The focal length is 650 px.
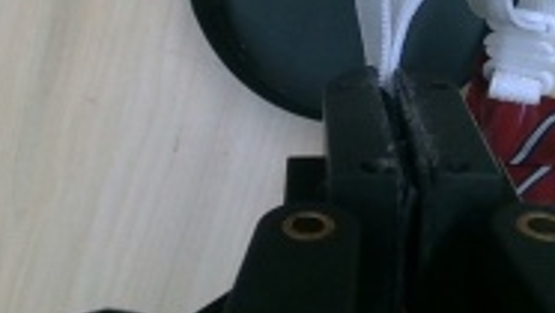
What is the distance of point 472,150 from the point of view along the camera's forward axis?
8.3 centimetres

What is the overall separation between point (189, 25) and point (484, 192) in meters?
0.265

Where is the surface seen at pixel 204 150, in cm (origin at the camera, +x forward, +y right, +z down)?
(33.0, -3.6, -0.4)

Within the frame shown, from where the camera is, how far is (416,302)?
0.278 feet

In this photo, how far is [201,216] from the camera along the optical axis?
0.335 meters

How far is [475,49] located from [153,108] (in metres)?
0.162

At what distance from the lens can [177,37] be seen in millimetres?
327

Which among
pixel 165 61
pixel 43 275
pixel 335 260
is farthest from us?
pixel 43 275

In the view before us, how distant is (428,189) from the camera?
0.260ft

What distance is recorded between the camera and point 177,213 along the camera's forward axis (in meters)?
0.338

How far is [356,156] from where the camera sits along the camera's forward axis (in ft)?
0.278

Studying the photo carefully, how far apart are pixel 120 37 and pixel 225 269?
0.130m

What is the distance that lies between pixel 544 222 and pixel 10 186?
0.339 metres

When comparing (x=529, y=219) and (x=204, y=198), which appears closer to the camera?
(x=529, y=219)

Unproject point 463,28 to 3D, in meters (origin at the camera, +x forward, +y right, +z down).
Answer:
(0.285, 0.085, -0.058)

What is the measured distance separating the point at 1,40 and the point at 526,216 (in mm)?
339

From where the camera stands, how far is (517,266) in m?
0.065

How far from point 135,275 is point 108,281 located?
0.016 meters

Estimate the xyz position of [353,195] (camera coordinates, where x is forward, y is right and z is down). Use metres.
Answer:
(0.081, 0.010, 0.005)

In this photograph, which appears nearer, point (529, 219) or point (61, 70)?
point (529, 219)

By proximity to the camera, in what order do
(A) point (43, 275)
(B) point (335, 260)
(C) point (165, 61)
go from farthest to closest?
(A) point (43, 275) > (C) point (165, 61) > (B) point (335, 260)

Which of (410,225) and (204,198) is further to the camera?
(204,198)

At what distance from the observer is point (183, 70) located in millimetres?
328
